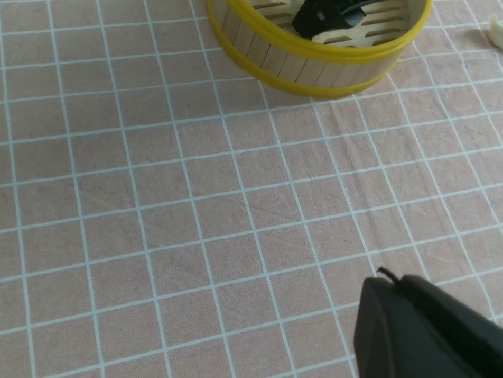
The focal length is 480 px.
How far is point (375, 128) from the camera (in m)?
0.50
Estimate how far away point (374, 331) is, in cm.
10.2
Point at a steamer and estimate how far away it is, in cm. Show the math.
Pixel: (315, 46)
Edges: (222, 47), (404, 47)
Size in pixels = 404 − 222 = 182 px
Actual size ≈ 17.8 cm
Distance = focal length × actual size ÷ size in pixels = 480 × 17.8 ÷ 182 = 46.9 cm
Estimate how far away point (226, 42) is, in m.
0.49
